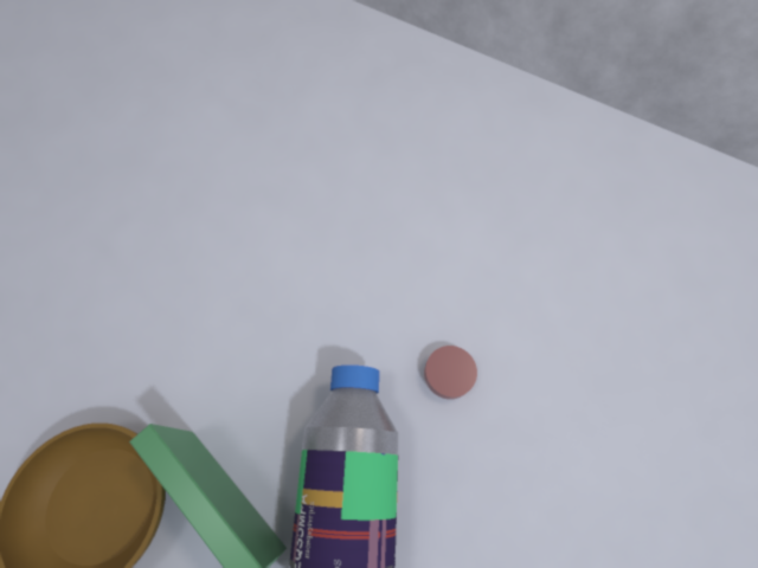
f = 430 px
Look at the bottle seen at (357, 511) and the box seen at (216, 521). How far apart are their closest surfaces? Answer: 0.007 meters
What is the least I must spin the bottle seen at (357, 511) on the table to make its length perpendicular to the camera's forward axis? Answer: 87°
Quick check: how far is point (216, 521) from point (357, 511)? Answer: 0.068 meters
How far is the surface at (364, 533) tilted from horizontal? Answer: 24°
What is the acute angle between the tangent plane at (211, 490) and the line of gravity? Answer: 0°
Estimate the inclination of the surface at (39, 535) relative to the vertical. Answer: 52°
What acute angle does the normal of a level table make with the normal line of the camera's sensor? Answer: 23°
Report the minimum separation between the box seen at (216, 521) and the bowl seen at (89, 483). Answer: 0.005 meters
